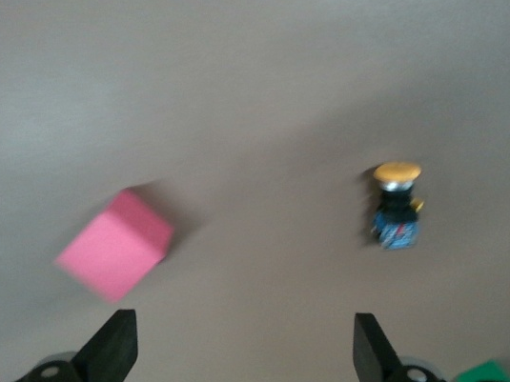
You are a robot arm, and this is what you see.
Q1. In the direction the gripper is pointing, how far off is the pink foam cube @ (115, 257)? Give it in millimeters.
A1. 130 mm from the fingertips.

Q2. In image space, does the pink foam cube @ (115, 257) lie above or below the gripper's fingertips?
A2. In the picture, the pink foam cube @ (115, 257) is above the gripper's fingertips.

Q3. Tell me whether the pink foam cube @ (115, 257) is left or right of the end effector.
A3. For the pink foam cube @ (115, 257), it's left.

